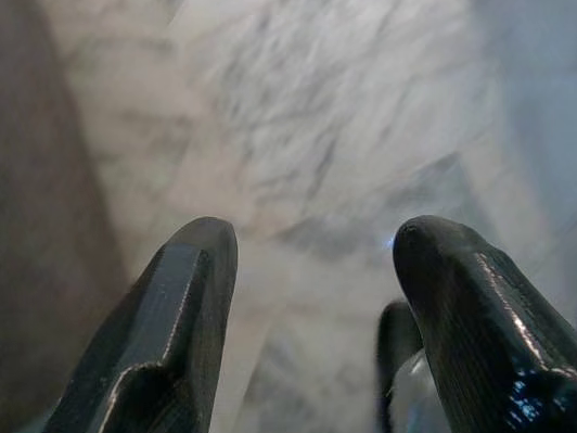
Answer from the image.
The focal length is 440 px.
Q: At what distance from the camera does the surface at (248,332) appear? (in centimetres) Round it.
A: 67 cm
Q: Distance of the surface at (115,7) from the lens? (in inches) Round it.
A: 30 in
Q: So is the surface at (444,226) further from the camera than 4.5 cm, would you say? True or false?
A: true
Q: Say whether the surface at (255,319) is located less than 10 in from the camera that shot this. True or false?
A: false
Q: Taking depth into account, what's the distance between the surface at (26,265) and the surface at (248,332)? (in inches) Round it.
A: 15 in
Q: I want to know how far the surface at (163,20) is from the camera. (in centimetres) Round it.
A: 71 cm
